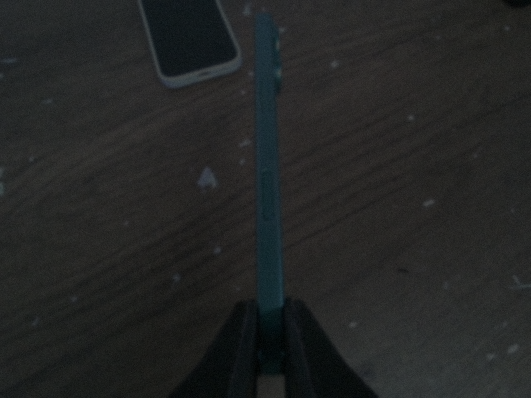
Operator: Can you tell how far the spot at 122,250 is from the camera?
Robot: About 9.0 inches
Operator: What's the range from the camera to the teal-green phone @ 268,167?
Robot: About 4.1 inches
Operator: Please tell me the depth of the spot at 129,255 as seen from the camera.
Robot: About 9.0 inches
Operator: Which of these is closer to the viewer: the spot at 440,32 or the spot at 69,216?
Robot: The spot at 69,216
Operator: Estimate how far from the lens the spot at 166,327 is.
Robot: About 8.2 inches
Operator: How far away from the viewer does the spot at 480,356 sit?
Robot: About 7.8 inches
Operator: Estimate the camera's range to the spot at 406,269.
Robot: About 8.7 inches
